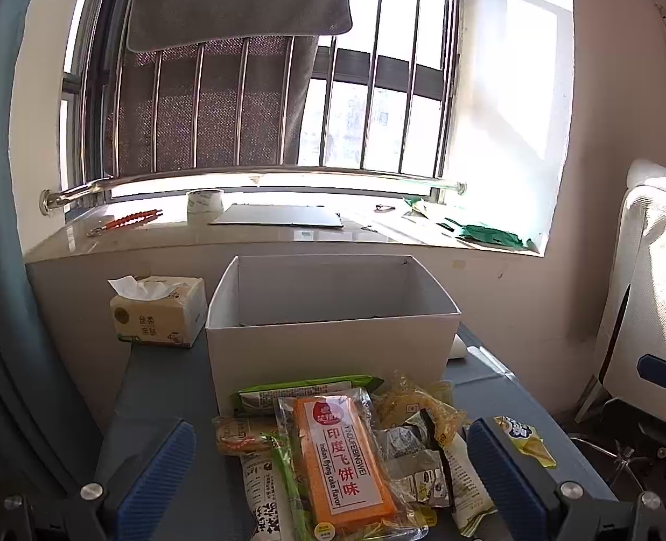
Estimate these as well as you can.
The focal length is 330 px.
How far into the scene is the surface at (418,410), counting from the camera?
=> Around 30.0 centimeters
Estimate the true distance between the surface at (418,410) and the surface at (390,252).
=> Around 36.9 centimeters
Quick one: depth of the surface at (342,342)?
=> Around 33.4 centimeters
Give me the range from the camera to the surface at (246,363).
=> Around 31.5 centimeters
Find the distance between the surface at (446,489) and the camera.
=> Around 23.0 centimeters
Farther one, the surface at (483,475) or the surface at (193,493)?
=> The surface at (193,493)
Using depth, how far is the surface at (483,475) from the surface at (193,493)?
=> Around 27.3 centimeters
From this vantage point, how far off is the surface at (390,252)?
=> Around 62.5 centimeters
